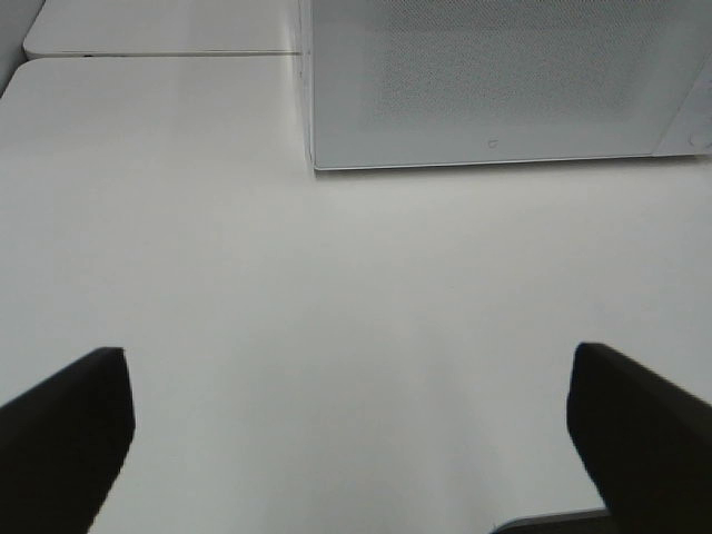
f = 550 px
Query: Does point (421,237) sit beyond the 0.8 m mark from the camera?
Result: no
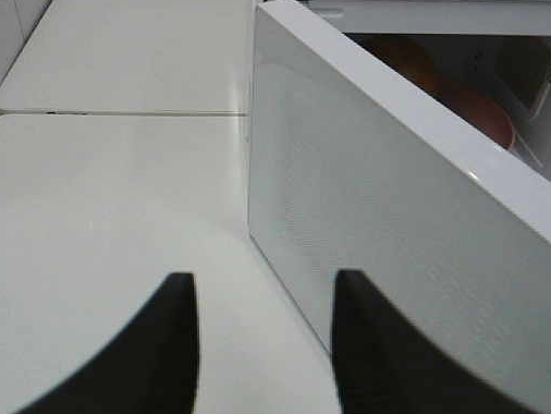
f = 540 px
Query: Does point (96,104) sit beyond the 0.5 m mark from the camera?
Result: yes
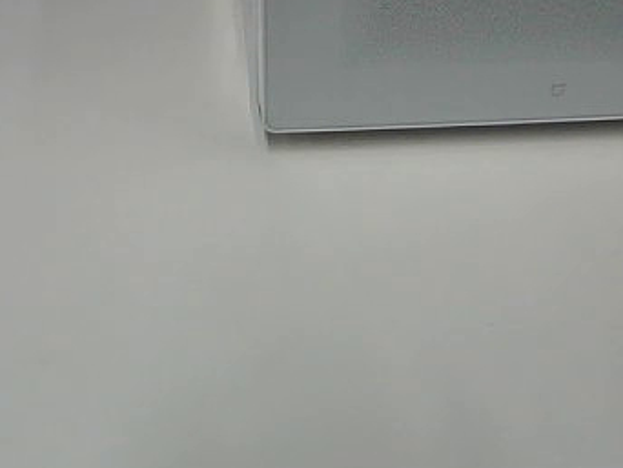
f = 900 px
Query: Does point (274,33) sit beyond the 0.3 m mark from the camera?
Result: yes
